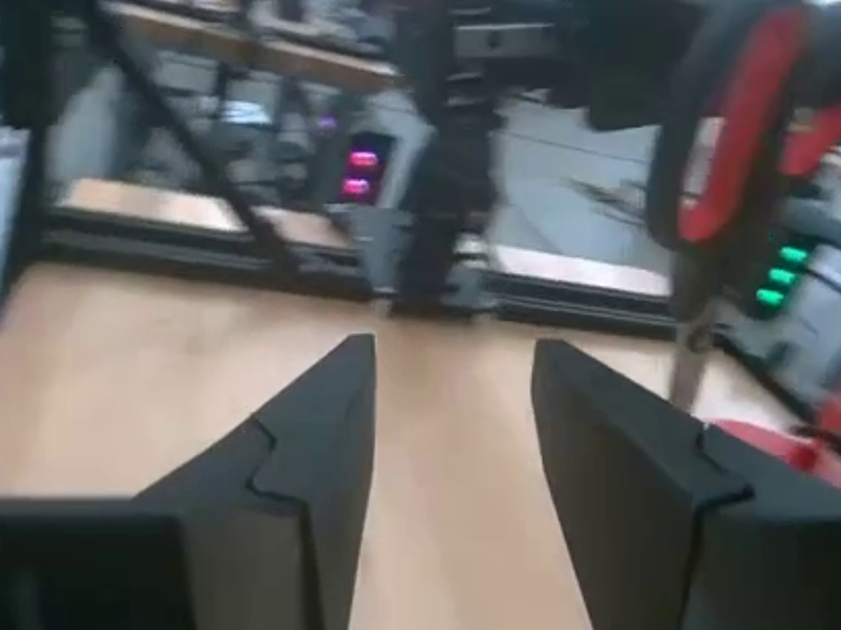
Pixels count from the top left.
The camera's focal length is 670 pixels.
If you want to line up with the scissors located at (790, 58), is it a left or a right move? Right.
by how far is the scissors located at (790, 58) above or below the gripper axis in the wrist cam image
[cm] Just 4.3 cm up.
5 cm forward along the gripper axis — would that still leave it short of the scissors located at (790, 58)? yes
